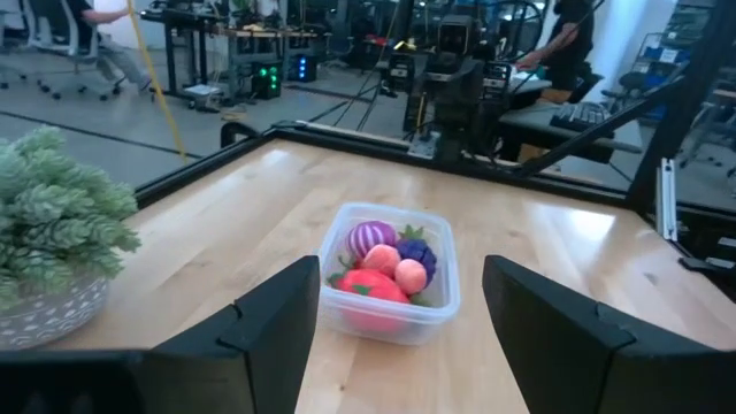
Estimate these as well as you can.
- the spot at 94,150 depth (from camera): 2644 mm
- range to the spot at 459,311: 360 mm
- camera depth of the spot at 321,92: 4575 mm
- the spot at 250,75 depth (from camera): 4096 mm
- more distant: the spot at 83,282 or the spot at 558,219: the spot at 558,219
